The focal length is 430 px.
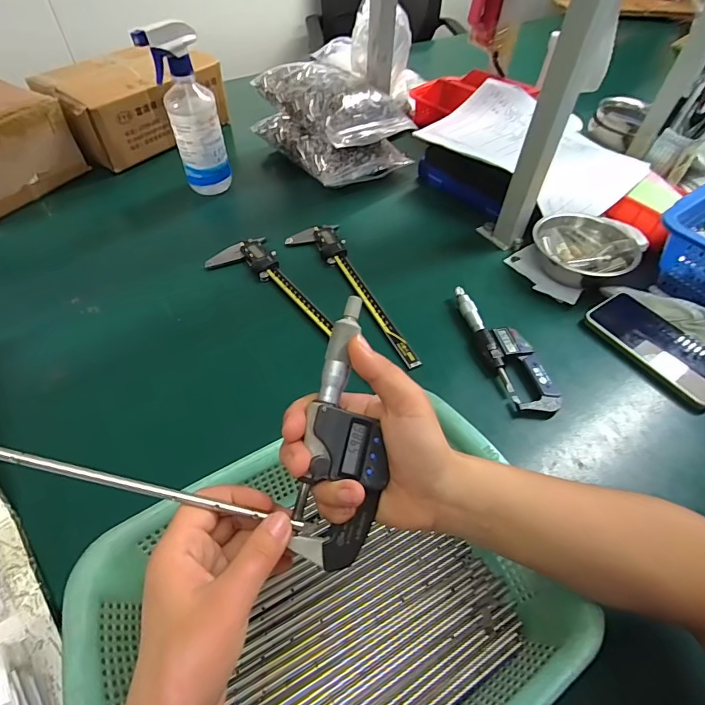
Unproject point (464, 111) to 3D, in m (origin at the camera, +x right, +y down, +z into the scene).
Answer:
(0.188, -0.404, 0.713)

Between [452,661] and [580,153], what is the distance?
2.444 ft

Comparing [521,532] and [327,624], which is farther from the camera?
[327,624]

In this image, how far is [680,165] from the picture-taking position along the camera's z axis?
67.7cm

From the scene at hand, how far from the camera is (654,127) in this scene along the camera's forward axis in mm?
683

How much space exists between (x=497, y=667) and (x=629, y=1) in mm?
2659

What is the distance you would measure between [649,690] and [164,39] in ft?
2.73

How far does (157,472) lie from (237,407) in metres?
0.10

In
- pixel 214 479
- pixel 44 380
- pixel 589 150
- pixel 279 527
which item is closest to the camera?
pixel 279 527

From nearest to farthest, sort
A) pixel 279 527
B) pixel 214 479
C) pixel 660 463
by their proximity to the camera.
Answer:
pixel 279 527 → pixel 214 479 → pixel 660 463

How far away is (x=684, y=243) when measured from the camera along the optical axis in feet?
1.64

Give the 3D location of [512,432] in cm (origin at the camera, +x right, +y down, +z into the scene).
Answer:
(16.1, 8.0, 42.6)

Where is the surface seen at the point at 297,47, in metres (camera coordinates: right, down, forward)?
(-0.254, -1.416, 1.972)

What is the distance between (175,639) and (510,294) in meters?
0.50

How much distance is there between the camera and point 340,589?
324 mm

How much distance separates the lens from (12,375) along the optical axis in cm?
46.3

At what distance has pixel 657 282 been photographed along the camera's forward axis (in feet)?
1.83

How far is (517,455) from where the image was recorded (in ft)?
1.35

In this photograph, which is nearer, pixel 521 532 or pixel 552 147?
pixel 521 532

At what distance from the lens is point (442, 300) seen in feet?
1.82

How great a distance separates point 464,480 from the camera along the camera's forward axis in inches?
9.54

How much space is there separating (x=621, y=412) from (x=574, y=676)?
0.934 ft

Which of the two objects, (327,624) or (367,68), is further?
(367,68)
